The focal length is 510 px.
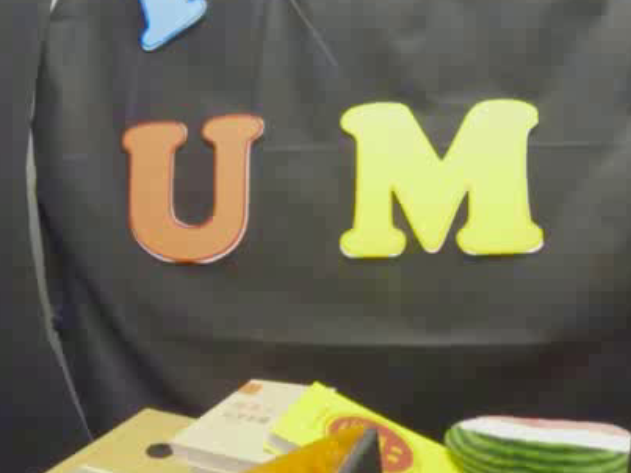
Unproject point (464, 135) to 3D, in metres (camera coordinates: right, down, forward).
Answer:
(0.247, -0.200, 0.837)

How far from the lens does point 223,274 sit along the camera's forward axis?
39.51 inches

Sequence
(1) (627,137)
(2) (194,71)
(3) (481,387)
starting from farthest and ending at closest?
(2) (194,71)
(3) (481,387)
(1) (627,137)

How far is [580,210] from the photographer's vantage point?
772 millimetres

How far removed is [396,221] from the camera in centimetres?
88.4

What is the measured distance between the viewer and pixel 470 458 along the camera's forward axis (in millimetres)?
612

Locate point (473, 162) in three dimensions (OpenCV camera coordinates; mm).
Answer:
(264, -147, 834)

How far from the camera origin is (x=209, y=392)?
40.57 inches

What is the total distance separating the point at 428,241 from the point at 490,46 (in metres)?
0.41

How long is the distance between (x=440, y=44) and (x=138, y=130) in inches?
25.93

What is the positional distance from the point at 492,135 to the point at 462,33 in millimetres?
221

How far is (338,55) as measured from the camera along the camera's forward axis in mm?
897

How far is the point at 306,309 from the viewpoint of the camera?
949 mm

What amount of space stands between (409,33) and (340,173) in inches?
12.29

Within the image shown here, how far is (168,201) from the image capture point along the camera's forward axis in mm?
1041

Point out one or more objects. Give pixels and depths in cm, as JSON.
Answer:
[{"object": "pale book", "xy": [238, 426], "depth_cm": 69.8}, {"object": "watermelon-slice toy", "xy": [544, 461], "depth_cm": 52.2}]

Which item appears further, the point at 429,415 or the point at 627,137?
the point at 429,415

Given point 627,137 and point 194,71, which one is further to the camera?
point 194,71
